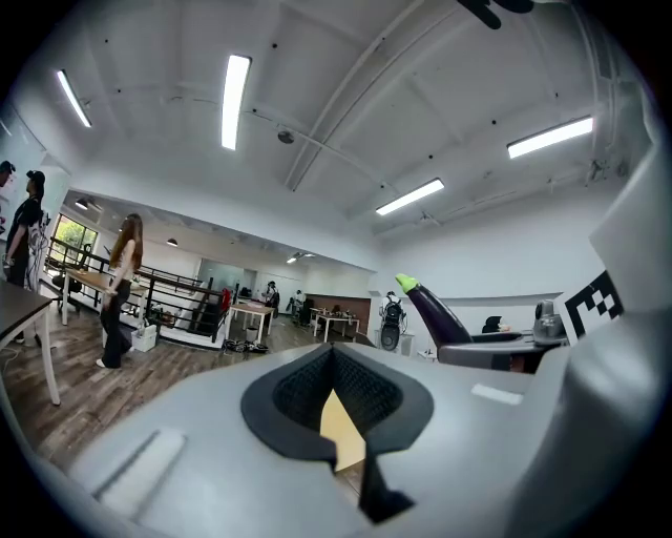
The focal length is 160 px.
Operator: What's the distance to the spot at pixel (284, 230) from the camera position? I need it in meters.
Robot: 3.195 m
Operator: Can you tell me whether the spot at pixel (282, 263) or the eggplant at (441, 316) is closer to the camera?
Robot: the eggplant at (441, 316)
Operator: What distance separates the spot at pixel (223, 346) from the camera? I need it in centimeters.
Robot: 239.2 cm
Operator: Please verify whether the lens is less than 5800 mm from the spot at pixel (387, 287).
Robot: yes
